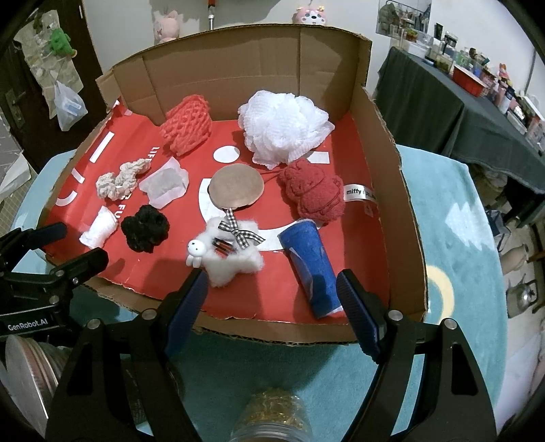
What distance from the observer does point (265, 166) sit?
0.741ft

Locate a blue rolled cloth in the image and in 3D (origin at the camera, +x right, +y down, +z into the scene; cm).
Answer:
(312,264), at (3.0, 3.4, 14.8)

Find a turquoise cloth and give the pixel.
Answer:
(460, 211)

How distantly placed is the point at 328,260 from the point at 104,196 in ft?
0.792

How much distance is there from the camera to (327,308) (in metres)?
0.132

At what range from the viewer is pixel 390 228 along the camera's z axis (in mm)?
127

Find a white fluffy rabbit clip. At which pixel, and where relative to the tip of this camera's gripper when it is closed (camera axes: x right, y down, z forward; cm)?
(227, 253), offset (-3.5, -0.8, 3.1)

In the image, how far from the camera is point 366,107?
0.177 metres

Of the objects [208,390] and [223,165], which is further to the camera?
[223,165]

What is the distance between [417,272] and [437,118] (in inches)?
27.20

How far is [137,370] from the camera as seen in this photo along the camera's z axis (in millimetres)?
41

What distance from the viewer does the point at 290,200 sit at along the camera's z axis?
0.200 meters

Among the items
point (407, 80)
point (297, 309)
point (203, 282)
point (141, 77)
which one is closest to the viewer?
point (203, 282)

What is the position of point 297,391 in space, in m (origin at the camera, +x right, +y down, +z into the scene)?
(0.019, 0.128, 0.113)

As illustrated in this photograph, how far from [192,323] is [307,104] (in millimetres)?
204

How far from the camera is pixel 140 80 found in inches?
8.53

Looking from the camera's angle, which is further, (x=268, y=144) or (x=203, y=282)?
(x=268, y=144)

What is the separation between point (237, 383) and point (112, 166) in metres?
0.294

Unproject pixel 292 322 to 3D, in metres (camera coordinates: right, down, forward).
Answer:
(0.016, 0.076, 0.137)

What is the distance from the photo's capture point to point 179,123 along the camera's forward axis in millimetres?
213
